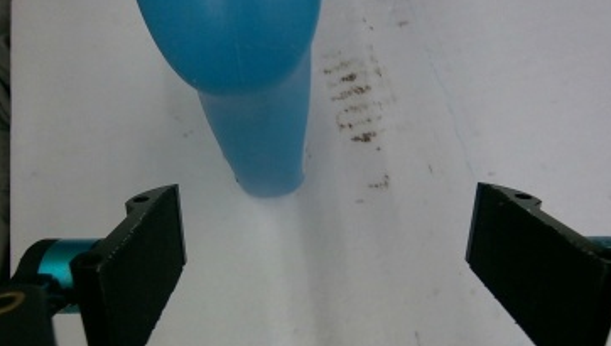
Is the distance from the camera to the spot at (x=56, y=179) smaller than the distance from the camera to the spot at (x=91, y=296)?
Answer:
No.
Is the spot at (x=410, y=71) located more distant from the camera compared to the spot at (x=559, y=254)?
Answer:
Yes.
What distance is there between the spot at (x=56, y=179) and the spot at (x=497, y=107)? No need to be exact.
Answer:
0.30 metres.
